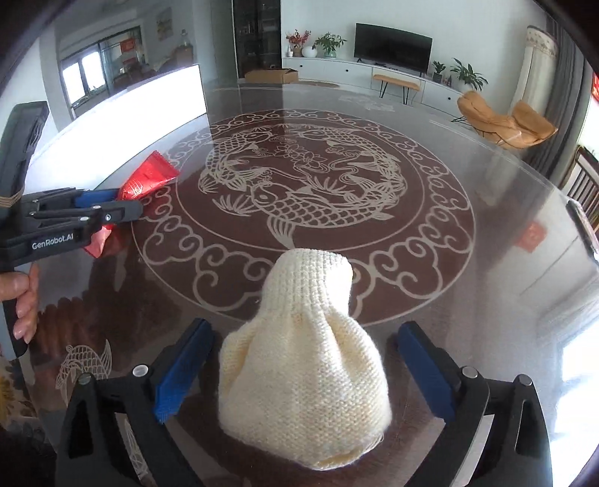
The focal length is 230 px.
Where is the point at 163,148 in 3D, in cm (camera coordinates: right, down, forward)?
(-21.3, -16.8, 28.1)

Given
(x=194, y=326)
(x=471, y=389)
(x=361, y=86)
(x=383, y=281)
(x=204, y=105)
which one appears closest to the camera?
(x=471, y=389)

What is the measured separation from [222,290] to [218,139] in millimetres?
240

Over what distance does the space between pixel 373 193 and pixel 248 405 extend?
19.6 cm

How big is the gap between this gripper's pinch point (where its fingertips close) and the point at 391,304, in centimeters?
5.7

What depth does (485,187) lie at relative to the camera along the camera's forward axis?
231mm

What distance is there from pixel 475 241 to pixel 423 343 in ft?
0.460

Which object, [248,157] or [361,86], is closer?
[248,157]

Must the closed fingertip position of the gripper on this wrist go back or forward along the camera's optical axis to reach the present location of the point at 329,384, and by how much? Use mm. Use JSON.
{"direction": "back", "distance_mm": 56}

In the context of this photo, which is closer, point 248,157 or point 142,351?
point 142,351

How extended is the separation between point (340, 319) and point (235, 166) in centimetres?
20.5

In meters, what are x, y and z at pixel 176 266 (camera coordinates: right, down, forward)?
(-0.094, 0.007, 0.155)

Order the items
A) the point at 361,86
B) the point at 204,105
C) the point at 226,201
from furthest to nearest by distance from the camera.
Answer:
the point at 361,86 > the point at 204,105 > the point at 226,201

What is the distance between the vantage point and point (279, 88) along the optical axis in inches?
18.68

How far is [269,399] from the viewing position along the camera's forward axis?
0.230ft

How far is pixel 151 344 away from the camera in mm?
119

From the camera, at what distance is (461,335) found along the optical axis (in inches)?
4.80

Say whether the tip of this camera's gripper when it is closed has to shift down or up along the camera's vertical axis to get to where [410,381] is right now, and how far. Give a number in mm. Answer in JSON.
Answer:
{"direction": "down", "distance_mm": 34}

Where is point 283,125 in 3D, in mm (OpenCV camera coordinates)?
(-28, -194, 301)

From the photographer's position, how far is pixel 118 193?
17.8 centimetres

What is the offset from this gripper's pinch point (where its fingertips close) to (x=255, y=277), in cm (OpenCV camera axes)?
(-3.2, -2.3, 2.1)

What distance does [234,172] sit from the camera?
22.4 cm

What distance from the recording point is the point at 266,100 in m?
0.397

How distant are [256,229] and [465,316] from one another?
17.0 cm

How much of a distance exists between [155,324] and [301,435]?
0.119 meters

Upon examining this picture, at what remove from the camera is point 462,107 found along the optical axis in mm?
1272

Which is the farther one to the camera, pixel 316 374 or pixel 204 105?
pixel 204 105
